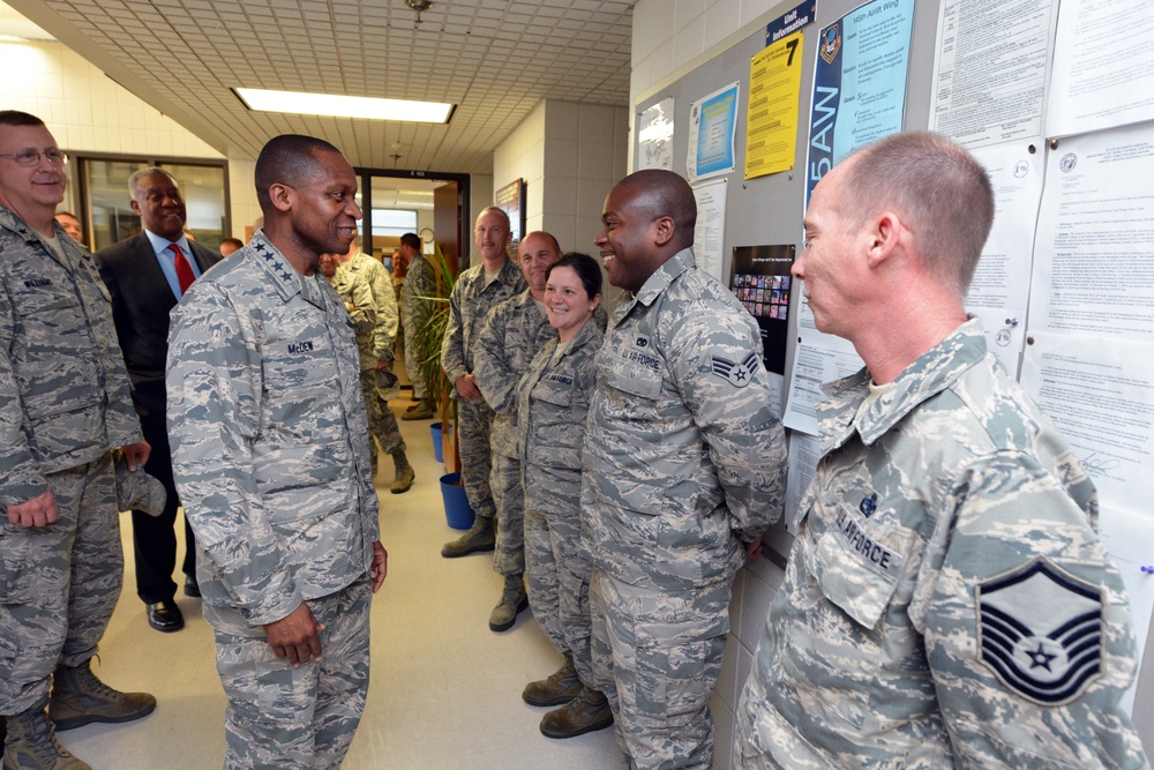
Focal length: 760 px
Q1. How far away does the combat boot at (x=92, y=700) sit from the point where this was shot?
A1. 2.2 metres.

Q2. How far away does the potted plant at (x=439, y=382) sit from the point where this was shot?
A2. 4.1 metres.

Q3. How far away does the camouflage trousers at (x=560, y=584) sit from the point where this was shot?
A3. 2.3 metres.

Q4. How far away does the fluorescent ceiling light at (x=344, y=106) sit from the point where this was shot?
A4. 4.5 metres.

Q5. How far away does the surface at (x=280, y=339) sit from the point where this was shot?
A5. 1.6 metres.

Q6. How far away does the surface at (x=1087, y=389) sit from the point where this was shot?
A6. 1.2 metres.

